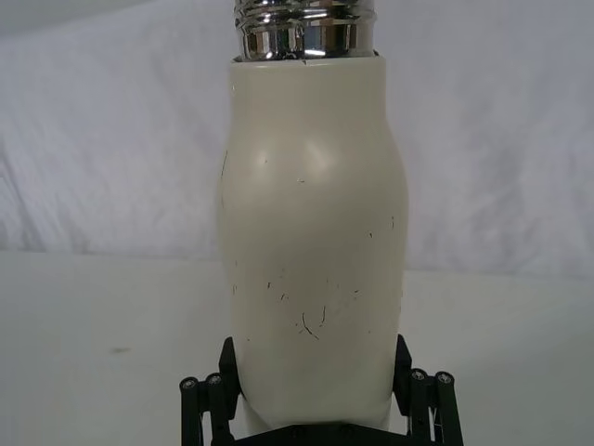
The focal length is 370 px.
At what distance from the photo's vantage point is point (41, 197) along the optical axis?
612mm

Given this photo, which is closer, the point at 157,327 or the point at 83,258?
the point at 157,327

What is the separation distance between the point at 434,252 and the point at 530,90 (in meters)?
0.201

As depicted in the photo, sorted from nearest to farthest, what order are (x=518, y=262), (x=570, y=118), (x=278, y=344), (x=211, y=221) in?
(x=278, y=344), (x=570, y=118), (x=518, y=262), (x=211, y=221)

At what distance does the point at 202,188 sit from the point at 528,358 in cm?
41.8

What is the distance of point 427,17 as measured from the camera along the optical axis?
349 millimetres

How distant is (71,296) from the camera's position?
463 mm

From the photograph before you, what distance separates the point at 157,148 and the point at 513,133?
43.8cm

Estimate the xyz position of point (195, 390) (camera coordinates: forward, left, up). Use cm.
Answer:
(14.5, 4.2, -6.5)

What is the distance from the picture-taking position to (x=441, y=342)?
0.305 meters

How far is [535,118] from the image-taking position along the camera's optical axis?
362 millimetres

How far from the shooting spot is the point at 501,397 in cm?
24.9

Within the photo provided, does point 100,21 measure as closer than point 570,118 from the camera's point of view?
No

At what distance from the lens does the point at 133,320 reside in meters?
0.398

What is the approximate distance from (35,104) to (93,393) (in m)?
0.451

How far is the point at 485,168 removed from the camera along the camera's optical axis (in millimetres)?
394

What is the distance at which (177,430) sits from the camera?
262 millimetres

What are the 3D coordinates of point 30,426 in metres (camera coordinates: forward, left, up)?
(0.285, 0.212, -0.155)

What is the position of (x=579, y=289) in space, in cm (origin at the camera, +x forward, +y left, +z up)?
(34.2, -26.4, -5.7)

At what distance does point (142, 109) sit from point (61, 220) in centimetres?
28.2

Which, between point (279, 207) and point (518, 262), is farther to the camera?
point (518, 262)

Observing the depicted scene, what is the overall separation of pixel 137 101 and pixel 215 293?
0.905 ft

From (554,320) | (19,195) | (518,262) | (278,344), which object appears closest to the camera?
(278,344)
